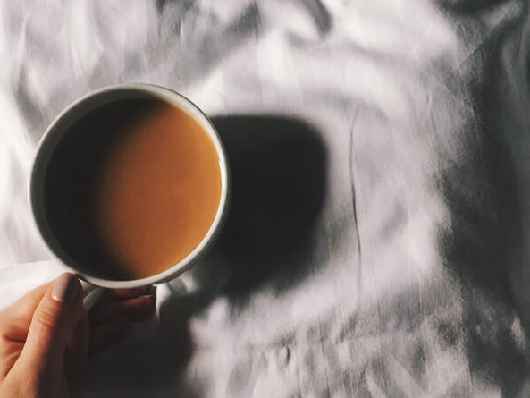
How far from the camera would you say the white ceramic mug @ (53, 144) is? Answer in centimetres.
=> Roughly 54.1cm
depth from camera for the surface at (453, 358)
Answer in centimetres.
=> Roughly 52.9cm
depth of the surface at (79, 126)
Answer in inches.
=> Roughly 21.4in
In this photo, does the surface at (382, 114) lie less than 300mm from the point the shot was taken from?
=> Nope
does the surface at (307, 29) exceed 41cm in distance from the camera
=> Yep
